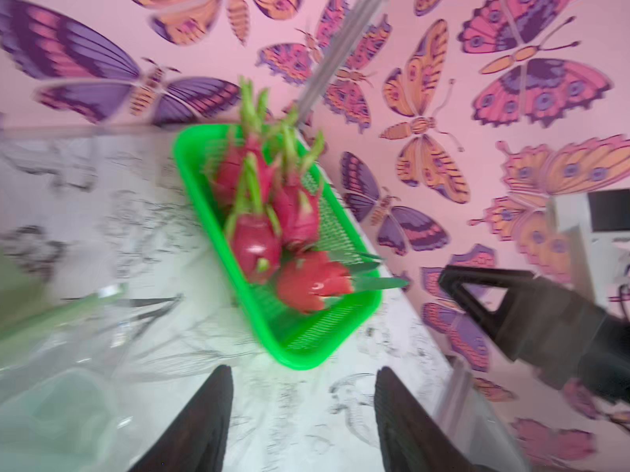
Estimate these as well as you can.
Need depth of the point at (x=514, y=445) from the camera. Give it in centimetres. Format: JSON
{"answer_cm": 64.7}
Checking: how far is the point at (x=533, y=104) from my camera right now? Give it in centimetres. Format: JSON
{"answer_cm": 44.7}
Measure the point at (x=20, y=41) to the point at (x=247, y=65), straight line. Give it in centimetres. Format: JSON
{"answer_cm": 32.8}
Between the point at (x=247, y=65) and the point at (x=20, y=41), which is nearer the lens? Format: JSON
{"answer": "point at (x=20, y=41)"}
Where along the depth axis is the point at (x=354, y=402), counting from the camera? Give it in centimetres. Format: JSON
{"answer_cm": 45.9}
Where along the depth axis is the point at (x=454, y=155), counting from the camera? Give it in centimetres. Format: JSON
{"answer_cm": 54.0}
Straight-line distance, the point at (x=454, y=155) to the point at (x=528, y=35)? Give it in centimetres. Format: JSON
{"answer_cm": 19.4}
